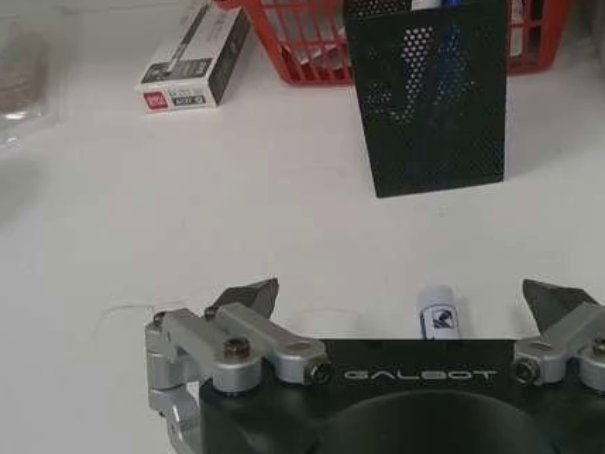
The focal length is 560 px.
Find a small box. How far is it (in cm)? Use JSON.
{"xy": [195, 55], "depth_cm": 41.5}
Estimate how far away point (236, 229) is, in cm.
30.8
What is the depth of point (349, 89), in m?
0.394
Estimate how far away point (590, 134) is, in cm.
32.4
